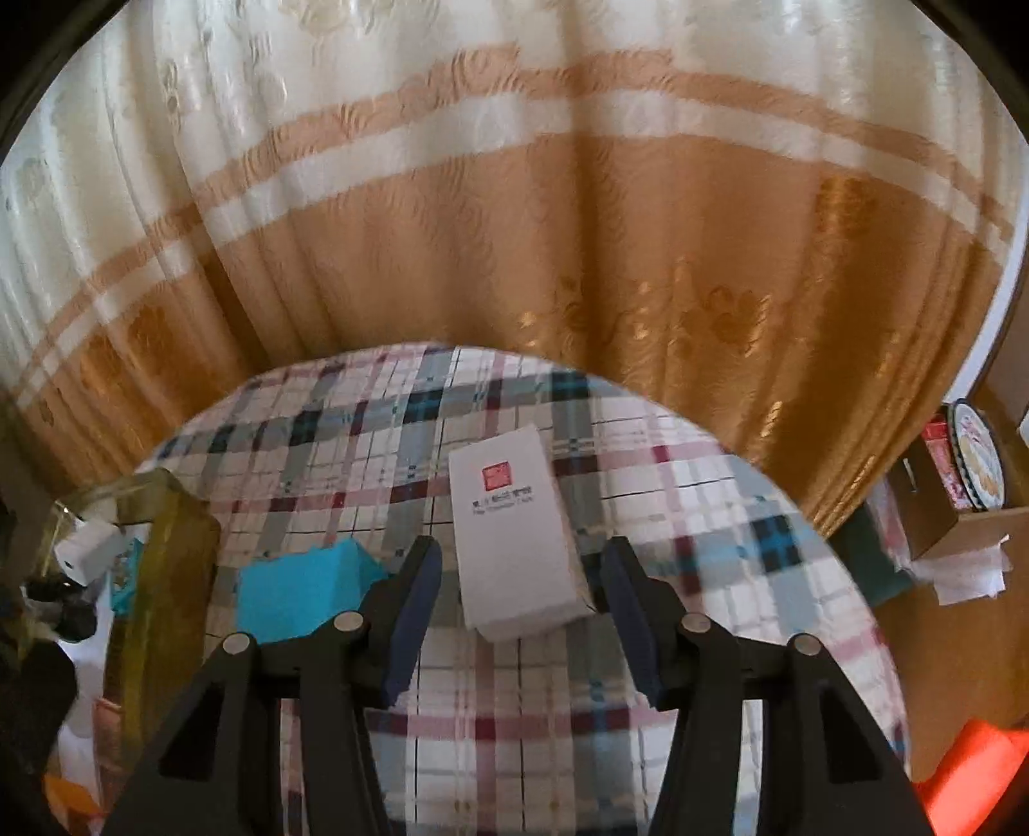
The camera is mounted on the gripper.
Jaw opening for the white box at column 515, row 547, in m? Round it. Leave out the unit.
0.04
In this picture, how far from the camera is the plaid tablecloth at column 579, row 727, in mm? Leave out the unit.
112
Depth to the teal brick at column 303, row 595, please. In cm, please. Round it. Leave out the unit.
13
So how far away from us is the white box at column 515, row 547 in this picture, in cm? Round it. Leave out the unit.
14
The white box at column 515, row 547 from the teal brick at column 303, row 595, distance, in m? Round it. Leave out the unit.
0.08
